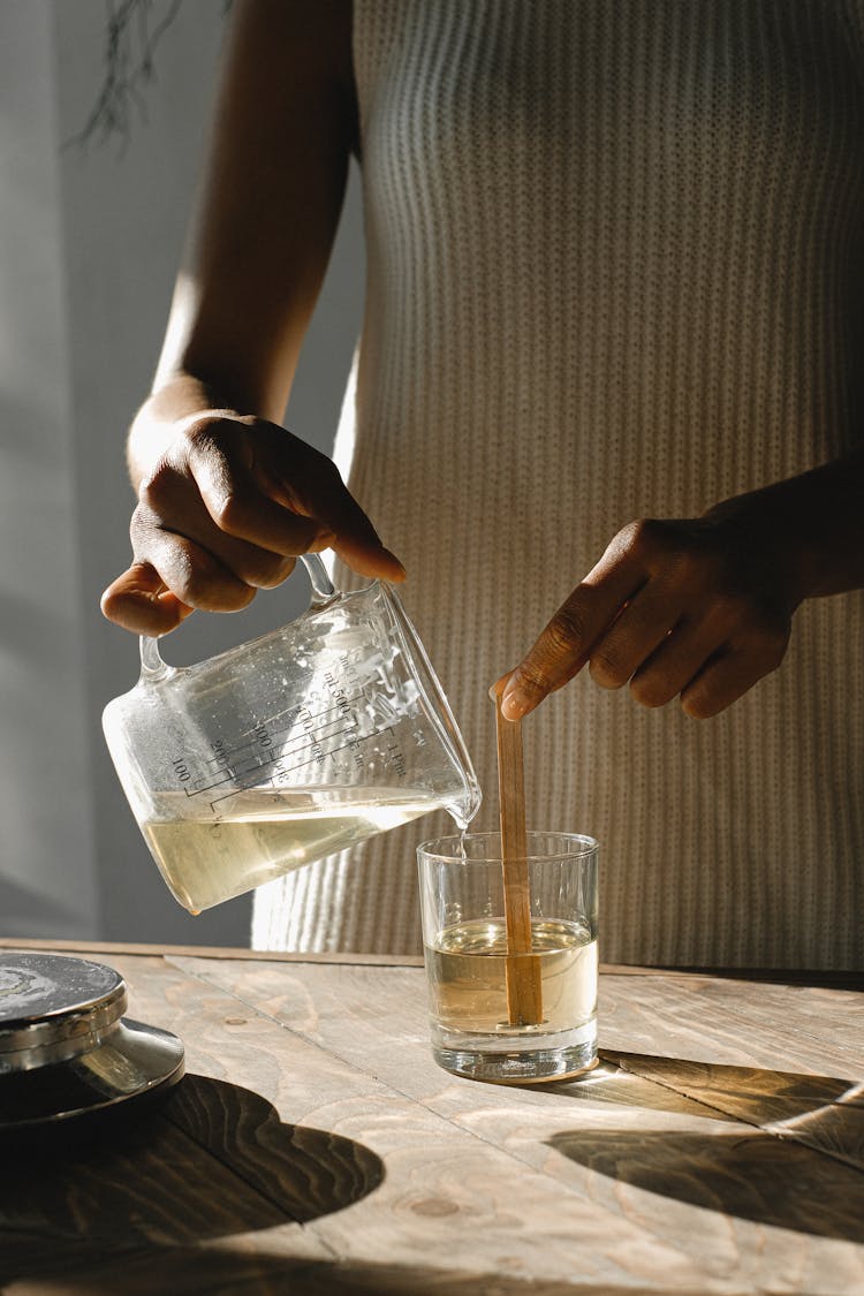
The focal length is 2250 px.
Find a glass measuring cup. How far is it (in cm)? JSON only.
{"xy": [287, 745], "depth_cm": 94.4}
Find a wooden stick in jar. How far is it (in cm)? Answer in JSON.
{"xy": [516, 874], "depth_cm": 94.0}
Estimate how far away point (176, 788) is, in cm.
95.0
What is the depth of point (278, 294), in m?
1.328
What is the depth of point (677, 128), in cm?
125.2
